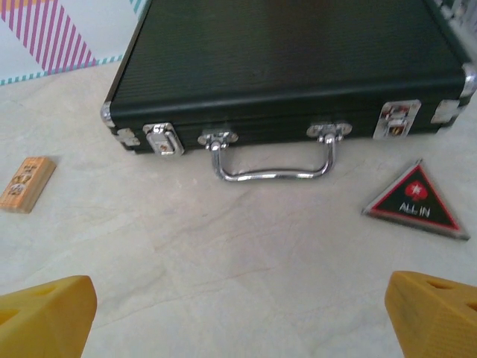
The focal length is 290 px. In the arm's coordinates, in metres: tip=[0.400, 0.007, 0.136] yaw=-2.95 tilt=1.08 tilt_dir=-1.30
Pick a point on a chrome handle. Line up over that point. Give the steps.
Chrome handle: at (272, 159)
Spot straight below the gripper: (267, 340)
Offset right in the picture ≈ 0.015 m
Offset up in the picture ≈ 0.147 m
Picture right, in the arm's axes = (cos(yaw), sin(yaw)) = (cos(-2.95), sin(-2.95)) = (-0.982, -0.190)
Picture up, in the arm's axes = (-sin(yaw), cos(yaw)) = (0.190, -0.982)
Move = offset right · picture right + offset up · picture up = 0.015 · (-0.982, -0.190) + 0.147 · (0.190, -0.982) = (0.013, -0.147) m
Target = tip + move = (0.400, 0.007) + (0.013, -0.147) = (0.413, -0.140) m
Distance to move = √(0.013² + (-0.147)²) = 0.148 m
Lined up before the move (within 0.02 m)? 0.148 ≥ 0.02, so no
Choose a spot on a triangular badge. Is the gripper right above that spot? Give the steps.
Triangular badge: at (415, 202)
Spot straight below the gripper: (267, 340)
Offset right in the picture ≈ 0.119 m
Offset up in the picture ≈ 0.088 m
Picture right, in the arm's axes = (cos(yaw), sin(yaw)) = (cos(-2.95), sin(-2.95)) = (-0.982, -0.190)
Picture up, in the arm's axes = (-sin(yaw), cos(yaw)) = (0.190, -0.982)
Move = offset right · picture right + offset up · picture up = 0.119 · (-0.982, -0.190) + 0.088 · (0.190, -0.982) = (-0.100, -0.109) m
Target = tip + move = (0.400, 0.007) + (-0.100, -0.109) = (0.300, -0.102) m
Distance to move = √((-0.100)² + (-0.109)²) = 0.148 m
Lined up (within 0.02 m)? 0.148 ≥ 0.02, so no
